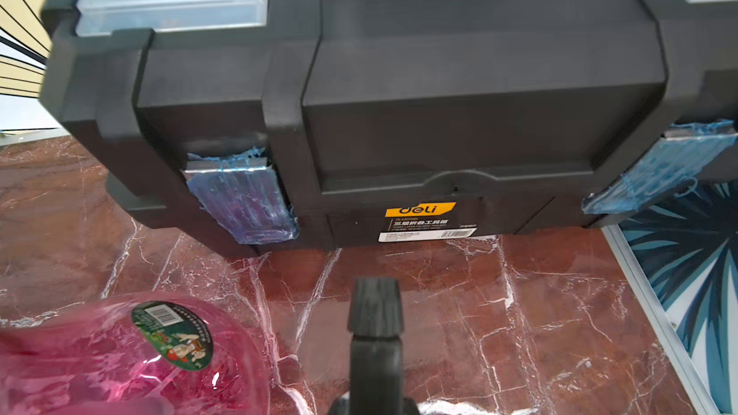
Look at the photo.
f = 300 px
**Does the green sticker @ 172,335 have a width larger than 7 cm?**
nope

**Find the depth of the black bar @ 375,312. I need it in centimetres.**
roughly 7.9 cm

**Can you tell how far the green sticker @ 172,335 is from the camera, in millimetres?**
roughly 151 mm

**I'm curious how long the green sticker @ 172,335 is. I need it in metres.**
roughly 0.047 m

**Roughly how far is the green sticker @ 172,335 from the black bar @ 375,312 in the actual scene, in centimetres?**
roughly 12.6 cm

